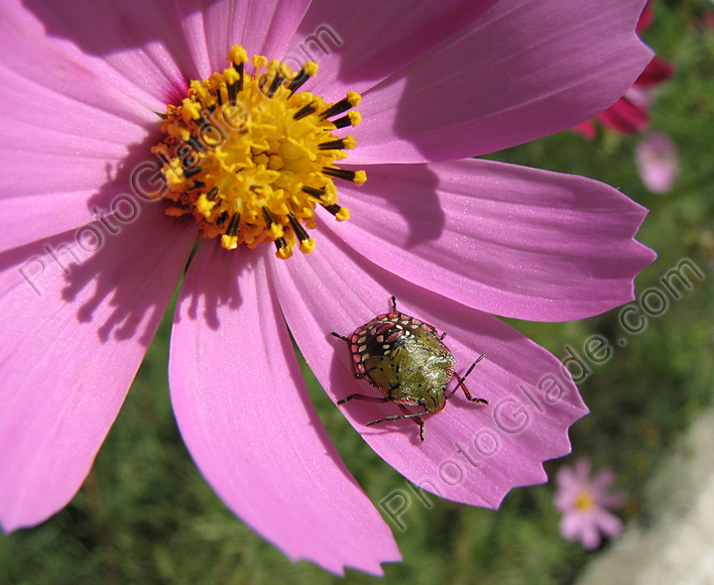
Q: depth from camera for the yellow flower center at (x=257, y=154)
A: 76 mm
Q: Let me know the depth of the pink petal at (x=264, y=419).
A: 76 mm
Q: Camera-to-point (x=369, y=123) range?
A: 83 mm
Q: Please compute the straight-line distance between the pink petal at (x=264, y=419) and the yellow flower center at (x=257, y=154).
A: 23 mm
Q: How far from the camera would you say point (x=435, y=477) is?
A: 80 mm
